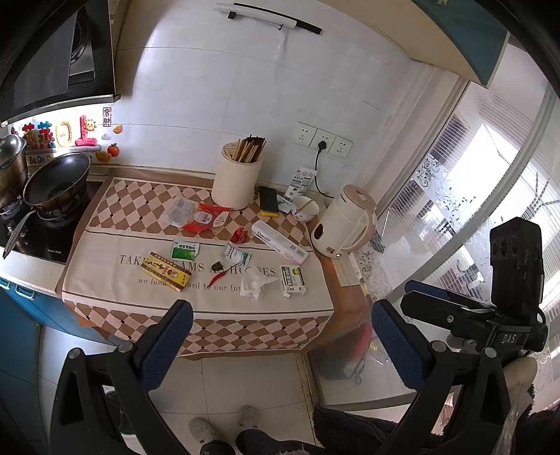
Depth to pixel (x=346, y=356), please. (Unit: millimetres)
Roughly 855 mm from the viewpoint.
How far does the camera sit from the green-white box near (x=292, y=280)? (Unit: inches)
I'd say 24.2 in.
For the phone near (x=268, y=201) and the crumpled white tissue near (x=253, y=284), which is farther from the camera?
Looks like the phone.
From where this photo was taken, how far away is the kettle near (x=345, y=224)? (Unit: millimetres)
Close to 650 mm.
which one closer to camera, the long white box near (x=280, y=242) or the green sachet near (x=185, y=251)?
The closer one is the green sachet.
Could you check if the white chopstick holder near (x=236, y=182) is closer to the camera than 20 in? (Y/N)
N
